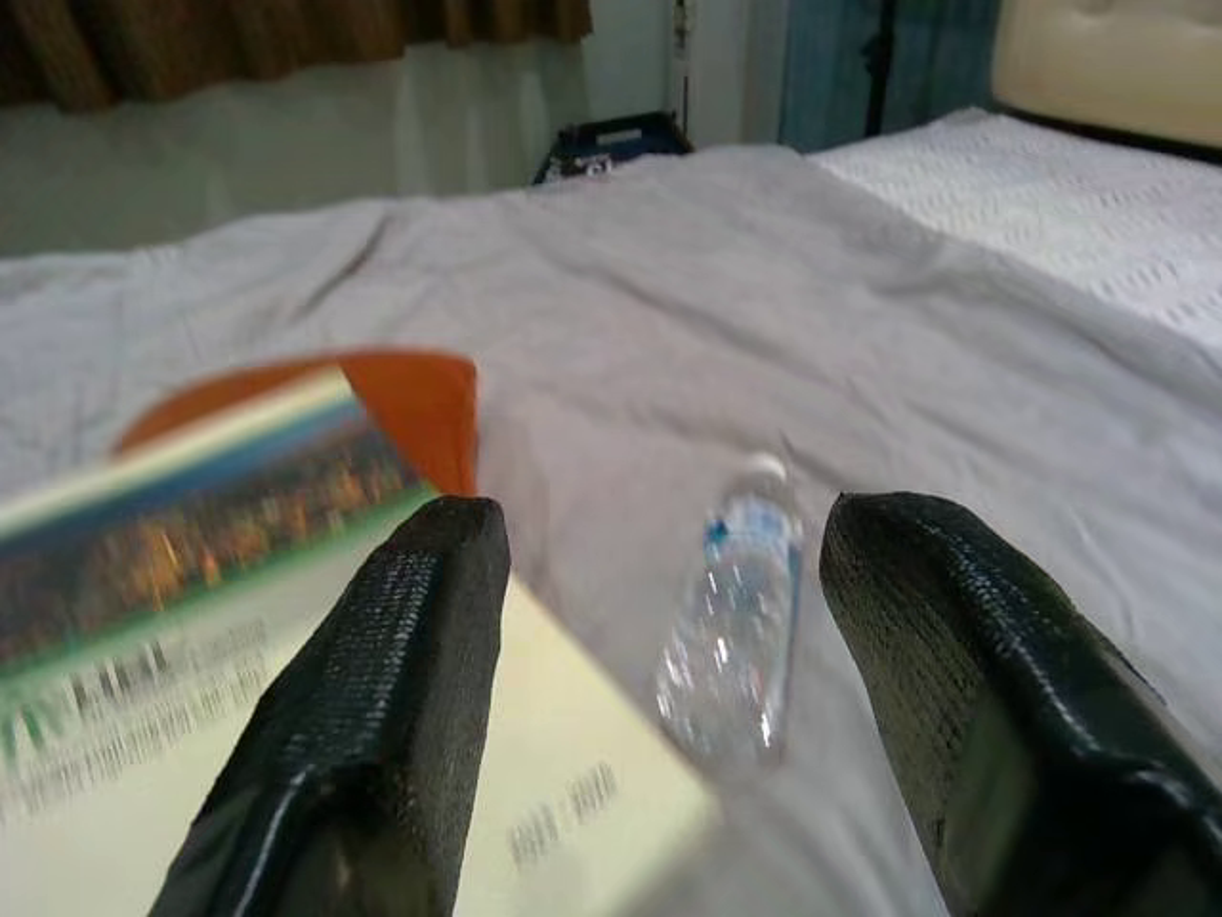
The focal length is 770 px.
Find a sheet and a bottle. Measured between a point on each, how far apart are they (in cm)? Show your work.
Sheet: at (659, 319), depth ≈ 71.6 cm
Bottle: at (722, 669), depth ≈ 39.2 cm
Offset across the image ≈ 23.7 cm
Depth offset = 71.6 - 39.2 = 32.4 cm
Distance = √(offset across the image² + depth offset²) = √(23.7² + 32.4²) = 40.1 cm
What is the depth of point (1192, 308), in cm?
71.3
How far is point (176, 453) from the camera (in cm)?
35.8
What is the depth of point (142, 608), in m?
0.288
